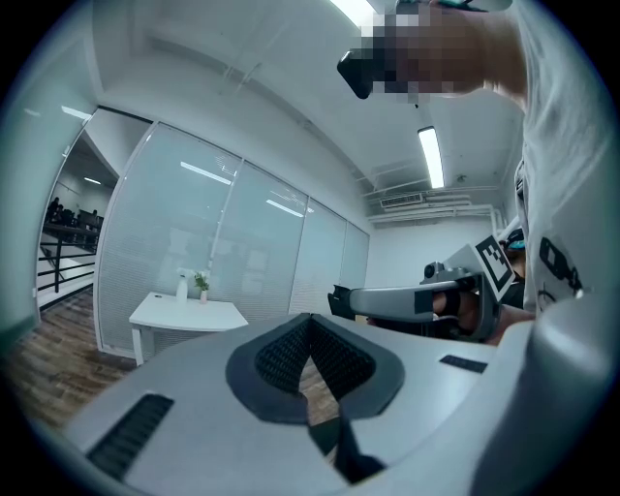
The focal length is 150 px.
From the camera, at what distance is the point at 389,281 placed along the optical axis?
294.6cm

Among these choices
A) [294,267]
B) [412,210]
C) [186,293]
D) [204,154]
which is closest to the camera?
[186,293]

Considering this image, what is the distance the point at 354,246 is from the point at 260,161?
91.90 inches

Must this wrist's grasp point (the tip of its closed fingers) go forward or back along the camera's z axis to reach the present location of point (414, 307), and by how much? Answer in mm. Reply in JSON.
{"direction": "back", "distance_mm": 21}

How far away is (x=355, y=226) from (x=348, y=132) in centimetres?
181.0

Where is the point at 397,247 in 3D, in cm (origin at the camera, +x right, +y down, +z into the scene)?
(202.0, 2.4, 306.3)

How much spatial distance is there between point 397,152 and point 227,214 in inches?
109.59

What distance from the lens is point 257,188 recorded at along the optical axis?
1.603 metres

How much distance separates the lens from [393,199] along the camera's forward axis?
268.0cm

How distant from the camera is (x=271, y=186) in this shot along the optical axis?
68.16 inches

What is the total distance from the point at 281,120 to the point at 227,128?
2.957 ft

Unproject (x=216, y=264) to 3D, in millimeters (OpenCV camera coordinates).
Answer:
(-927, 184, 1300)

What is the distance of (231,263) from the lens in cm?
139.9

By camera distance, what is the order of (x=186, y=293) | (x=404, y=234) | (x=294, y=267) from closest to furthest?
1. (x=186, y=293)
2. (x=294, y=267)
3. (x=404, y=234)

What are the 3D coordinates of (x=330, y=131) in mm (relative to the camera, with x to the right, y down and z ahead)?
(328, -1810, 1926)

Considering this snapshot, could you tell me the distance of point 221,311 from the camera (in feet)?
3.437

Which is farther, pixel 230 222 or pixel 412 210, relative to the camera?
pixel 412 210

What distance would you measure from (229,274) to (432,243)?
144.07 inches

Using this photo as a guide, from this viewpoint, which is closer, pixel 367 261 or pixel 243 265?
pixel 243 265

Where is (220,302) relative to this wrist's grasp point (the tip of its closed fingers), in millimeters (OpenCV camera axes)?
(-875, 494, 1125)

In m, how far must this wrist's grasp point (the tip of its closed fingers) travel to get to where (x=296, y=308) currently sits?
2.034

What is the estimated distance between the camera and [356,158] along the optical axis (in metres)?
2.378

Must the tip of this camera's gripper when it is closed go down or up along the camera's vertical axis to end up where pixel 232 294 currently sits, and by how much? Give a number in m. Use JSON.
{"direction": "down", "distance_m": 0.447}

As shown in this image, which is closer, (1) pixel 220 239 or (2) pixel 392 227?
(1) pixel 220 239

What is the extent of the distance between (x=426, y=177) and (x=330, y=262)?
8.542 feet

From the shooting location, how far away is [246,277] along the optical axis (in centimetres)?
150.5

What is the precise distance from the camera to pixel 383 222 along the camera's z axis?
347.7 cm
